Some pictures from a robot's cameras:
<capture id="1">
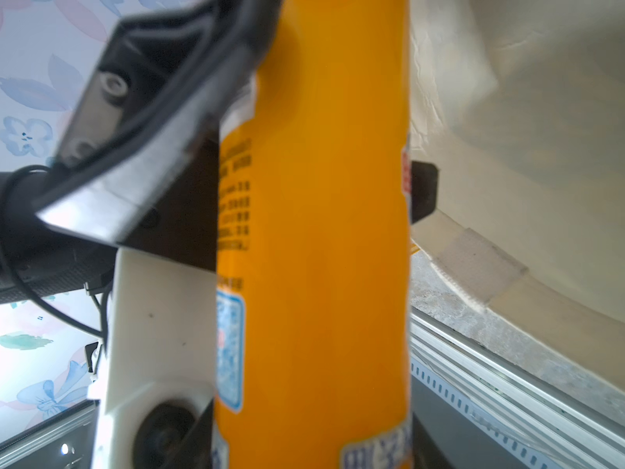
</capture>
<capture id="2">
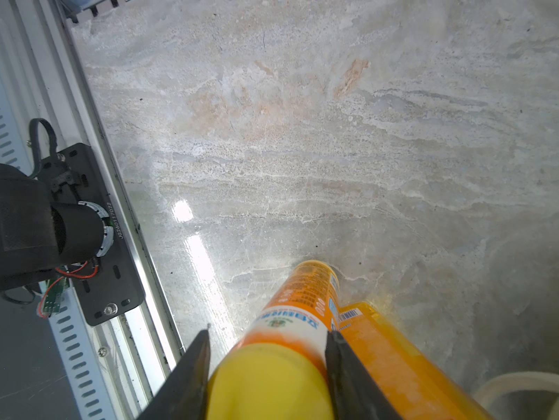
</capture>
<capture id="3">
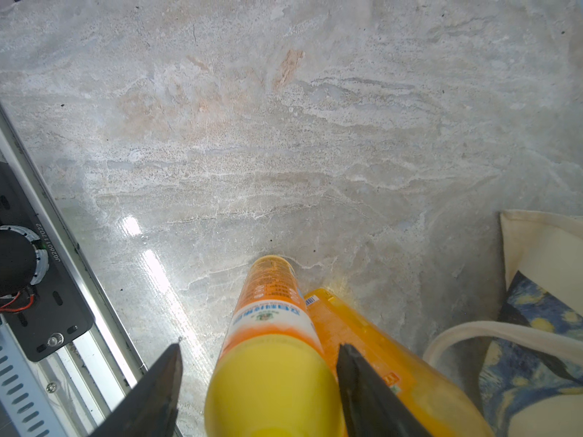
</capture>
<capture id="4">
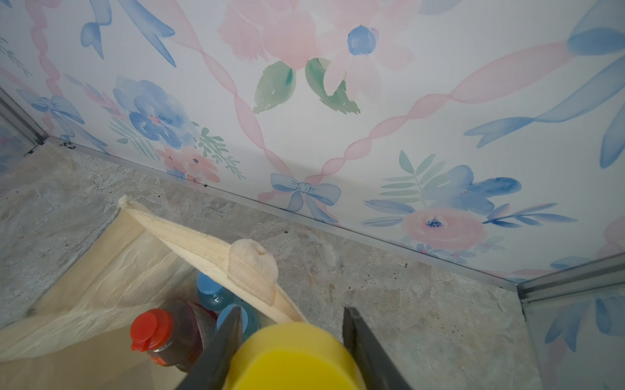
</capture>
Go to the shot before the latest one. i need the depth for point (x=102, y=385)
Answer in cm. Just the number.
25.1
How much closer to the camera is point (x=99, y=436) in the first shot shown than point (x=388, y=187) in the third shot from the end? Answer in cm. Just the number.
20.5
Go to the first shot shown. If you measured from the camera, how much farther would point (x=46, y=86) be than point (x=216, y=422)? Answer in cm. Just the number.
43.9
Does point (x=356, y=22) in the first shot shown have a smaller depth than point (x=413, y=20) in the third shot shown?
Yes
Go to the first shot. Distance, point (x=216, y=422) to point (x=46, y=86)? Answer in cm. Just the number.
72.3
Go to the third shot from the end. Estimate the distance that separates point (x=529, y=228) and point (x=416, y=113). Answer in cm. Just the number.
18.0
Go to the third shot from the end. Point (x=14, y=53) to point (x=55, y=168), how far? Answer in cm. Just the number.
16.3
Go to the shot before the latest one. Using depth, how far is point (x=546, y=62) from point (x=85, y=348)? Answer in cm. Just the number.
67.1
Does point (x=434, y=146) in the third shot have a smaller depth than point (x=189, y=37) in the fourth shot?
No
